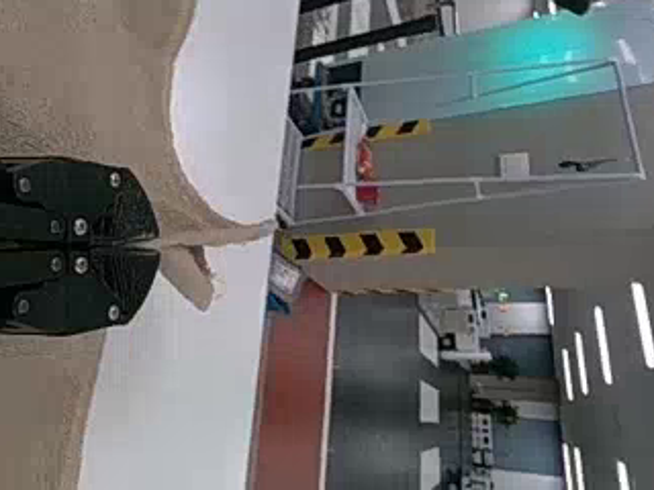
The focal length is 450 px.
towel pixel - (60, 82)
